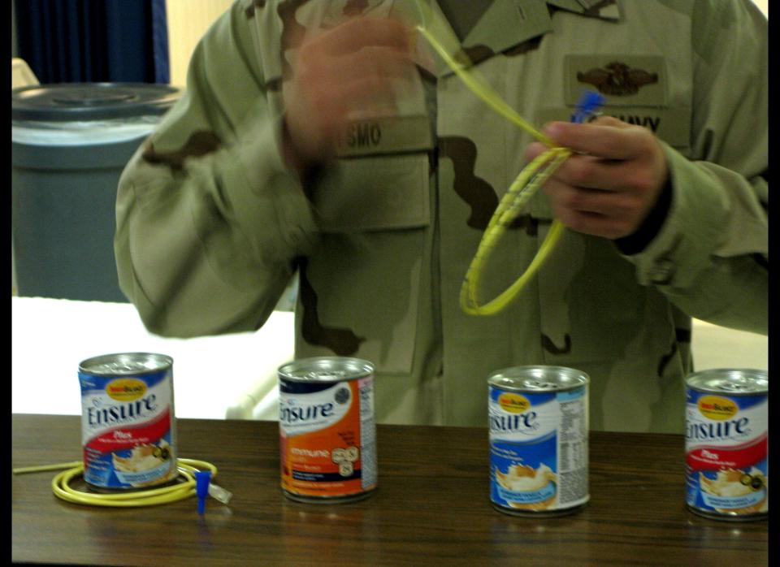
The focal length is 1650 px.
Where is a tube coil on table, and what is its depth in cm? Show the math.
Position in the image: (135, 495)
Opposite edges: (13, 471), (229, 492)
Size in pixels = sqrt((229 - 13)^2 + (492 - 471)^2) = 217 px
Physical size: about 15.6 cm
Depth = focal length * physical size / size in pixels = 1650 * 15.6 / 217 = 118.6 cm
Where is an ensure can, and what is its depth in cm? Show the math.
Position in the image: (727, 443)
Opposite edges: (725, 369), (729, 518)
Size in pixels = sqrt((729 - 725)^2 + (518 - 369)^2) = 149 px
Physical size: about 10.1 cm
Depth = focal length * physical size / size in pixels = 1650 * 10.1 / 149 = 111.8 cm
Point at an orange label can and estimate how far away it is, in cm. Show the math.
Position in the image: (327, 430)
Opposite edges: (326, 357), (329, 501)
Size in pixels = sqrt((329 - 326)^2 + (501 - 357)^2) = 144 px
Physical size: about 10.0 cm
Depth = focal length * physical size / size in pixels = 1650 * 10.0 / 144 = 114.6 cm
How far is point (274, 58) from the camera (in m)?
1.26
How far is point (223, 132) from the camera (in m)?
1.27
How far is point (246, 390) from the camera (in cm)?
137.5
